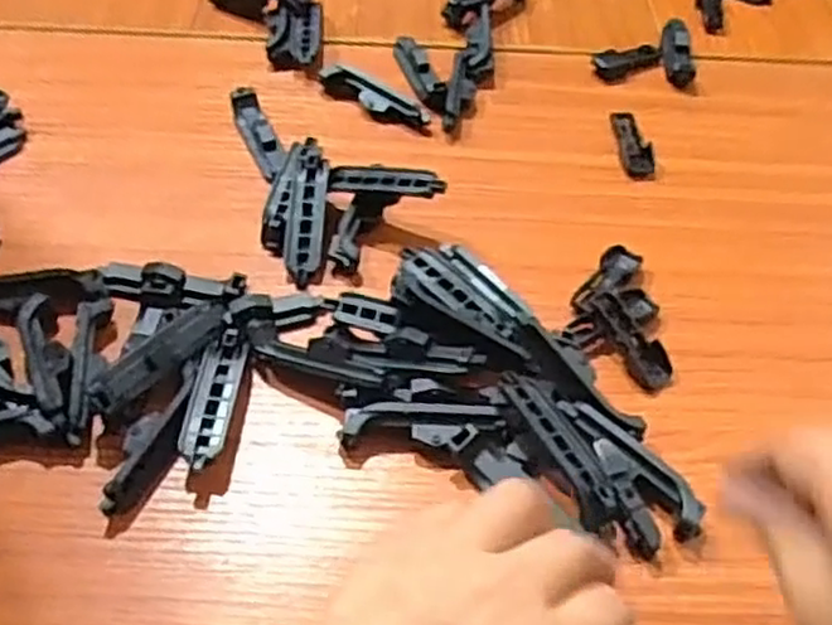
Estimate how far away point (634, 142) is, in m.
0.504
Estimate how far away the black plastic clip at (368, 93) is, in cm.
52.1
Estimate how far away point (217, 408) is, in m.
0.373
